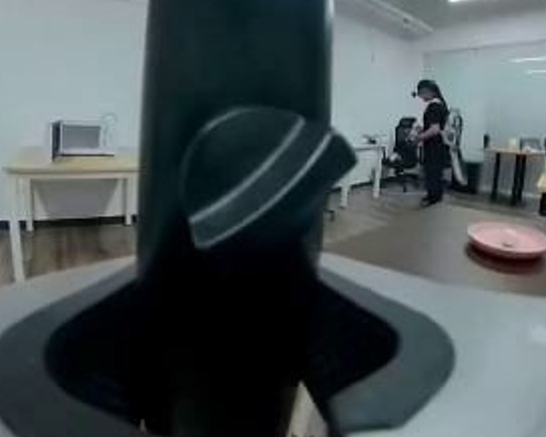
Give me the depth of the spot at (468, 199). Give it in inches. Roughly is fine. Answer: 166 inches
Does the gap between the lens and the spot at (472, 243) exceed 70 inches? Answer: No
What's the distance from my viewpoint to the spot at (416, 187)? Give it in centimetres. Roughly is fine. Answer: 495 centimetres
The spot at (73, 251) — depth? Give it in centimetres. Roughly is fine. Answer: 203 centimetres
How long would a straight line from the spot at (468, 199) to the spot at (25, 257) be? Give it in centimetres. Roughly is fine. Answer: 515 centimetres
